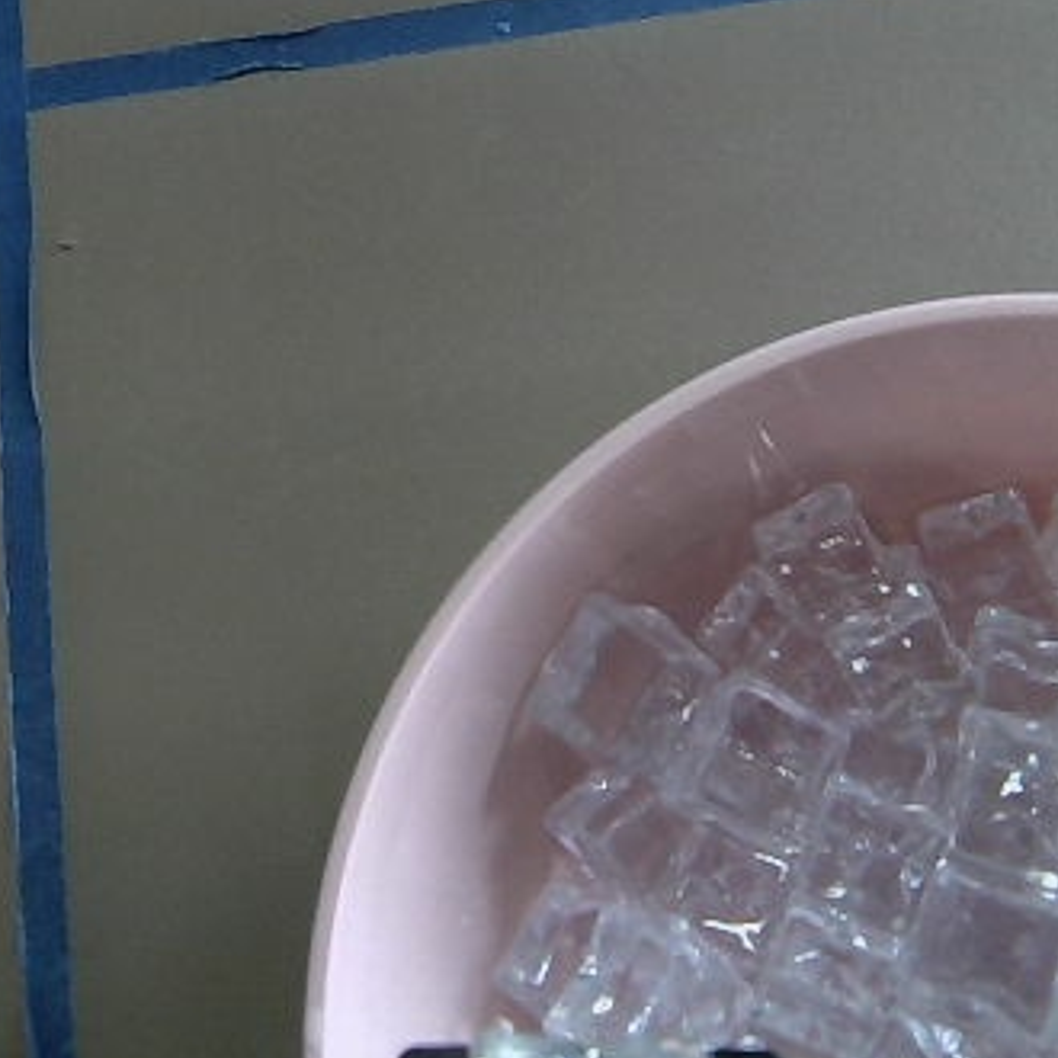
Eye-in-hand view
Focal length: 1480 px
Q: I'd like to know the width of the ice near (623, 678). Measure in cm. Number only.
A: 2.6
